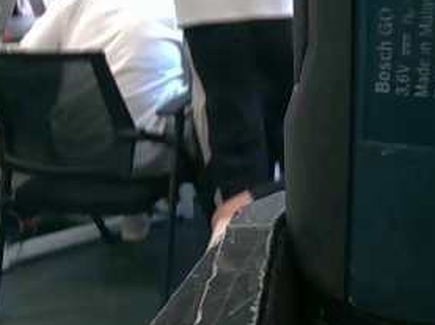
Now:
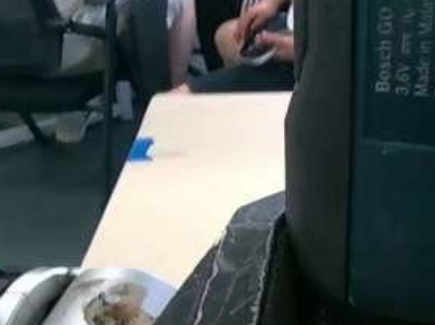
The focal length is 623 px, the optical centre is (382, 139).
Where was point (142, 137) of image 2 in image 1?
hidden
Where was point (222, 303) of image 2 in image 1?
on the gripper
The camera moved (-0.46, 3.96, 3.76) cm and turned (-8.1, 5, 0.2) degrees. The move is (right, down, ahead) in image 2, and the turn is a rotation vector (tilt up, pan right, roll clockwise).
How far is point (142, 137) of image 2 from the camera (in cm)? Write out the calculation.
Same point in image 1: hidden, so can't triangulate
Estimated depth ≈ 56.4 cm
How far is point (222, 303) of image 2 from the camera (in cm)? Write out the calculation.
Same point in image 1: it moves with the camera, so can't triangulate
Estimated depth ≈ 6.4 cm
